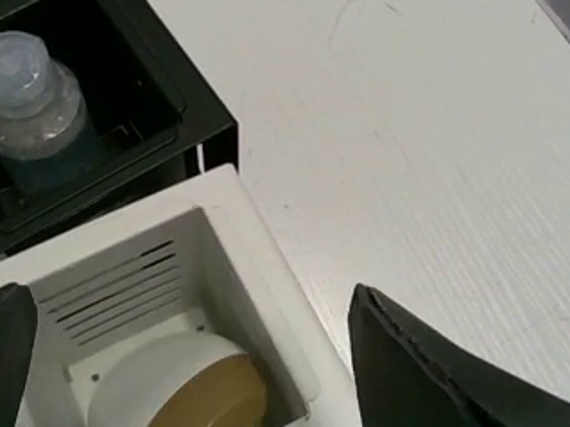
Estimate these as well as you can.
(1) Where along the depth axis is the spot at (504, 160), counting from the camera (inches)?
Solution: 15 in
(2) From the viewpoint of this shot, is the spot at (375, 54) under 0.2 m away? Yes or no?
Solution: no
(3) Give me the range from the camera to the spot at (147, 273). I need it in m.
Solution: 0.24 m
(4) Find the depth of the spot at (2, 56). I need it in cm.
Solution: 23 cm
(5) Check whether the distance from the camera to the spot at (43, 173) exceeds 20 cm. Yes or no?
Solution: yes
